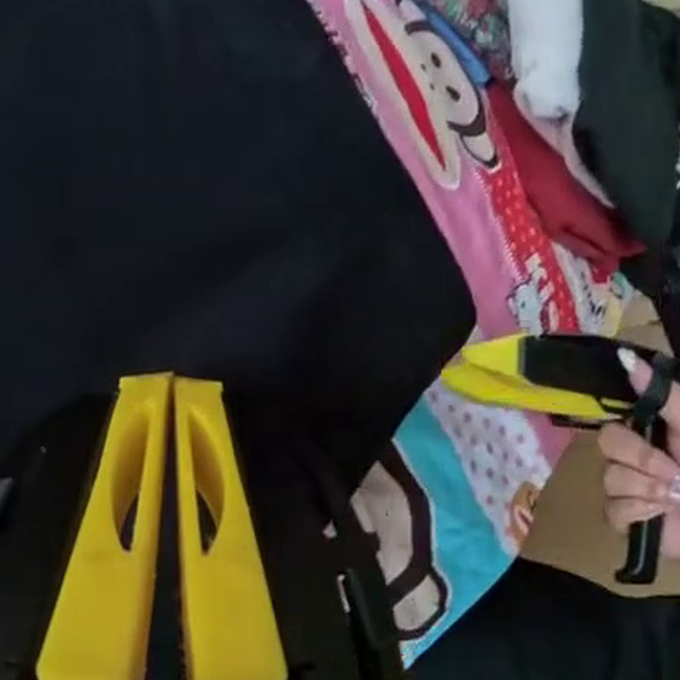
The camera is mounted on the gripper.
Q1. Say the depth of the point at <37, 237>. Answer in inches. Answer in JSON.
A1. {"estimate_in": 8.0}

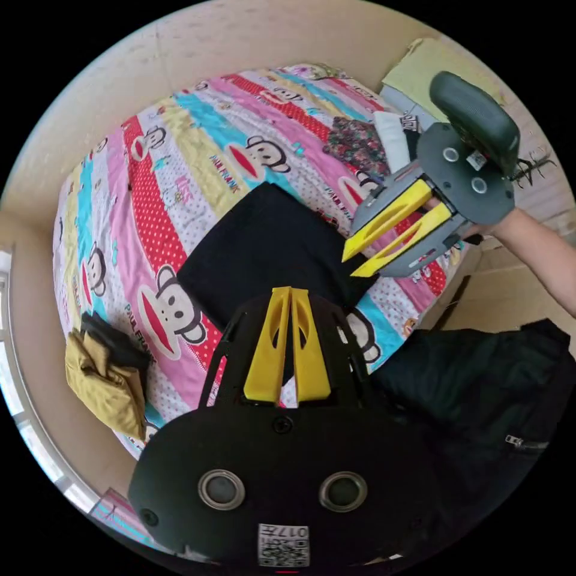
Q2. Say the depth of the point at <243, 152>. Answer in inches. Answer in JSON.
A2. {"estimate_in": 19.2}

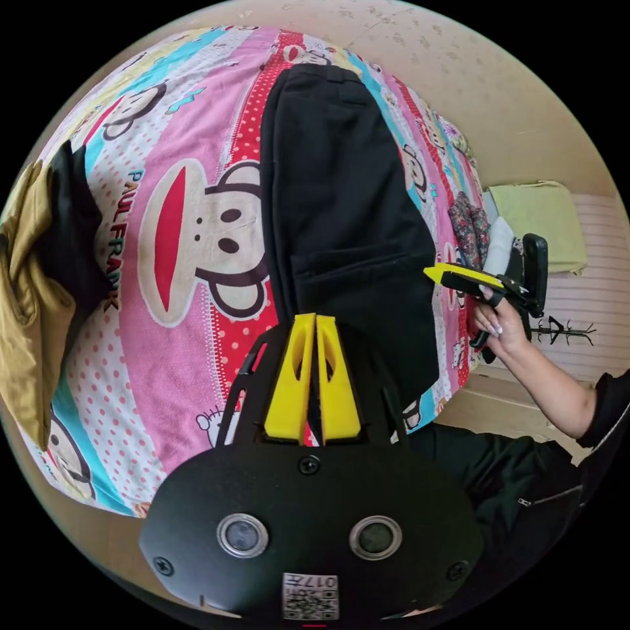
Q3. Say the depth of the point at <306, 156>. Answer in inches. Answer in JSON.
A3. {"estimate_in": 9.2}

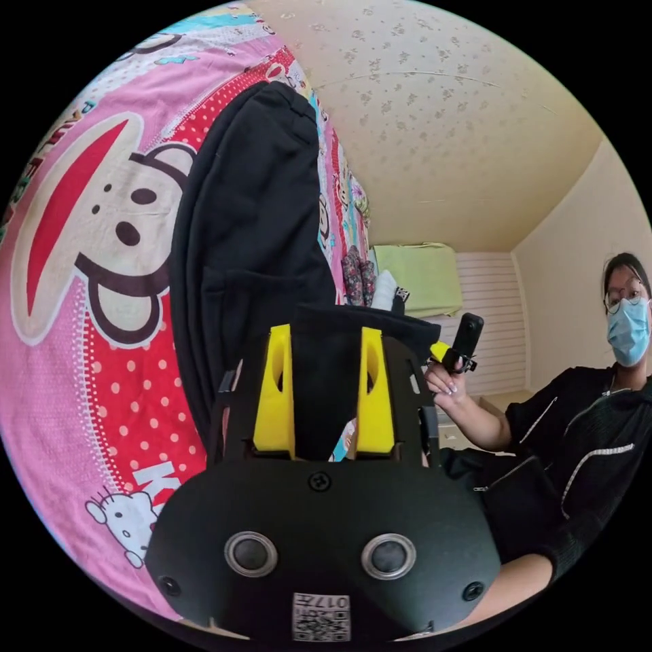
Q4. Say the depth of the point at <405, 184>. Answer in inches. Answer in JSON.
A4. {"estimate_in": 61.7}

